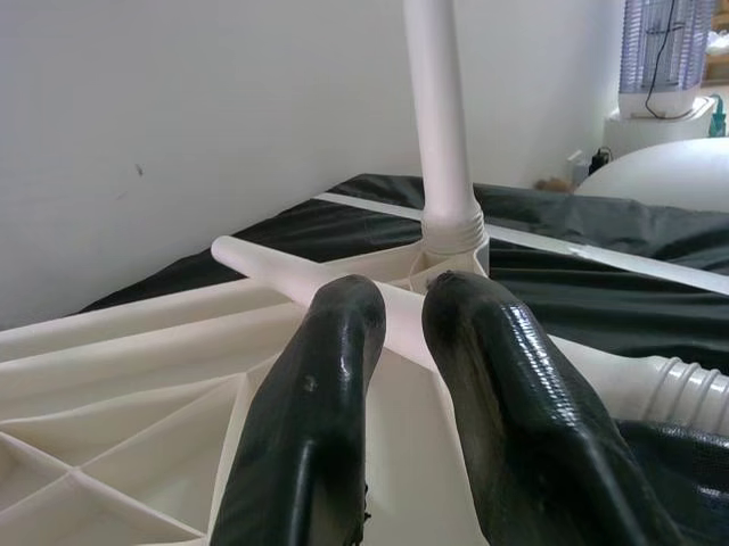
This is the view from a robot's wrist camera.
**Question:** which one closer to camera, the white appliance at pixel <666, 68> or the surface at <542, 242>? Return JSON.
**Answer:** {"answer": "surface at <542, 242>"}

**Question:** How far is the surface at <496, 382> located from the surface at <504, 323>? Give it in centimeters. Return JSON.
**Answer:** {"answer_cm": 1.0}

**Question:** Which of these is closer to the viewer: the surface at <231, 298> or the surface at <109, 478>? Return JSON.
**Answer:** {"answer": "surface at <109, 478>"}

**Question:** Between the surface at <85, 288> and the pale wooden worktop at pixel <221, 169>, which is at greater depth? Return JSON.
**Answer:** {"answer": null}

